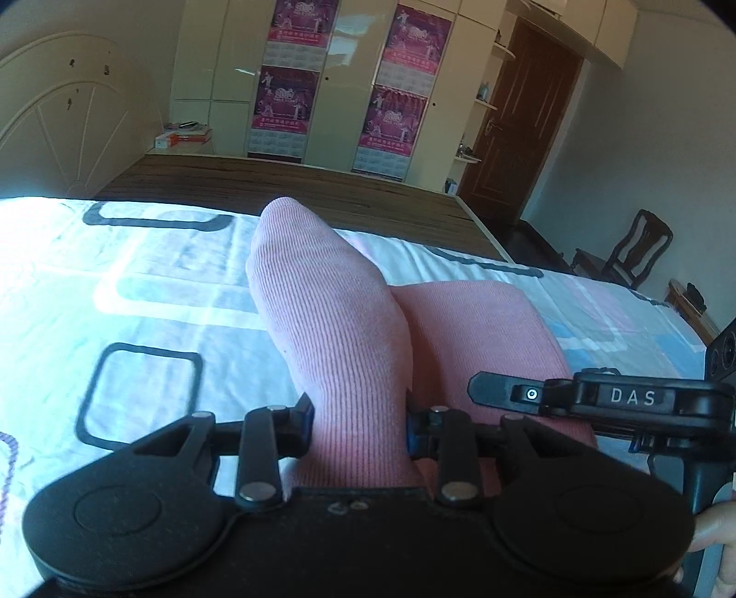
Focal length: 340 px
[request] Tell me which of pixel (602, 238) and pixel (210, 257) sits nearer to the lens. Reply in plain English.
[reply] That would be pixel (210, 257).
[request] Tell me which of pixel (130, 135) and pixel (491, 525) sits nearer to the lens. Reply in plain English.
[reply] That would be pixel (491, 525).
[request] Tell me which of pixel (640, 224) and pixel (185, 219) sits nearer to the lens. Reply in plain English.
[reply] That would be pixel (185, 219).
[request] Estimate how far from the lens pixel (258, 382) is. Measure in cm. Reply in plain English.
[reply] The depth is 28.5 cm.
